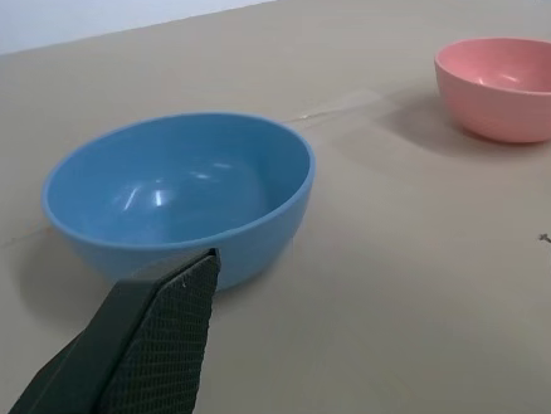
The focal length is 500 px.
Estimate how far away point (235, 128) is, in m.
0.294
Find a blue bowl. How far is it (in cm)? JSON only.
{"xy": [180, 191], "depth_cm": 30.0}
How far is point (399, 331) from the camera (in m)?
0.229
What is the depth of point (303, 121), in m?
0.419
